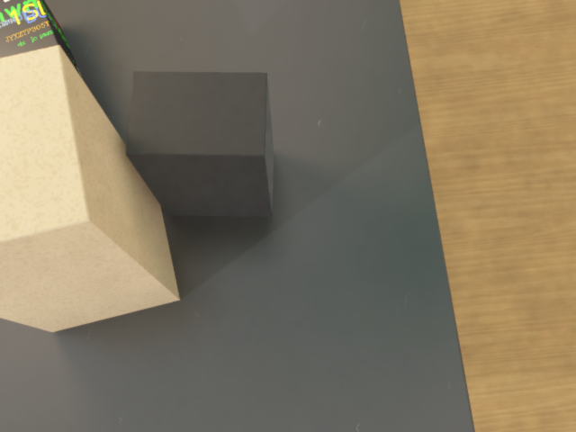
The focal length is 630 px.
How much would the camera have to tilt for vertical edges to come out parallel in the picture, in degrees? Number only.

74

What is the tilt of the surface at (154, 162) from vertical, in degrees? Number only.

0

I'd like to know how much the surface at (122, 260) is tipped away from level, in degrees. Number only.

90

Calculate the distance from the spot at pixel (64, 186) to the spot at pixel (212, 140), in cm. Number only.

14

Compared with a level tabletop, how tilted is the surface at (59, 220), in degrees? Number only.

1

